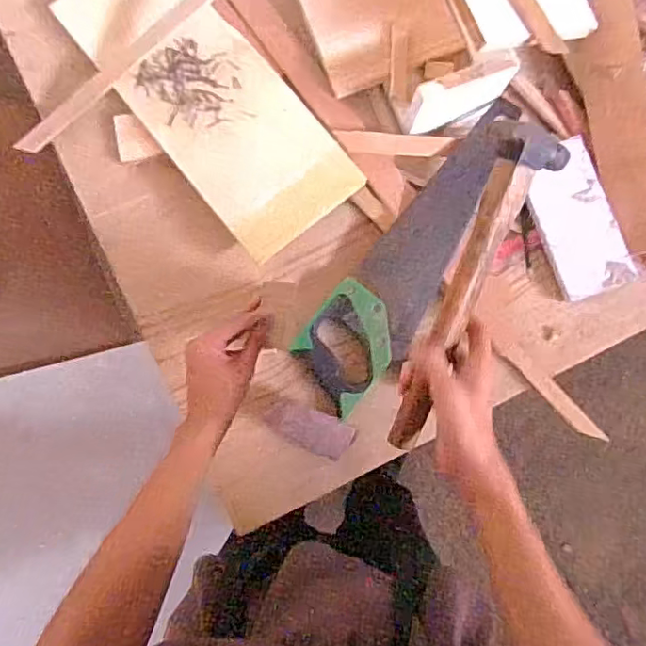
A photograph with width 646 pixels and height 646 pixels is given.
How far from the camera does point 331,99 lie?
74.3cm

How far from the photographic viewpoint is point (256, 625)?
44.4cm

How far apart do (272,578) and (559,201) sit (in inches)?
21.90

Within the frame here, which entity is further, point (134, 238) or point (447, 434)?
point (134, 238)

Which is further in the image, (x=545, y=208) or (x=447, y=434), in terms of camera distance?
(x=545, y=208)

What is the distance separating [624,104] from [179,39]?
56.3 cm

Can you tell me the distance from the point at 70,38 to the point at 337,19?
34.4 cm

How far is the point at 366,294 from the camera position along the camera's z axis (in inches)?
27.75

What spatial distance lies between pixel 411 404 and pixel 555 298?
0.308 m

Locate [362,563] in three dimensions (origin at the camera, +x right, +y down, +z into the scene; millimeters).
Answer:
(38, 235, 553)

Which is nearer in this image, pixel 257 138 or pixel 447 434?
pixel 447 434

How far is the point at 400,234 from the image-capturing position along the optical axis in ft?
2.394

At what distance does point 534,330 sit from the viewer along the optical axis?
72.4cm

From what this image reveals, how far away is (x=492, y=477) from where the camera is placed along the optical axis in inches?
17.40

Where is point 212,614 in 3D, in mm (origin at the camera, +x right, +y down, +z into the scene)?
(-91, 241, 467)

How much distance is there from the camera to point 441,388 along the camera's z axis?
0.476m

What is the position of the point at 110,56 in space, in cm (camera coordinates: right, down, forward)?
(-26.8, -33.5, 71.3)

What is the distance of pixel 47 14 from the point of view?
727 mm

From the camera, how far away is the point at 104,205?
72.3cm

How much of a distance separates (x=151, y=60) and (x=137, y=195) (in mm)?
169

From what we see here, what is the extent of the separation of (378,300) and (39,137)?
0.477 m
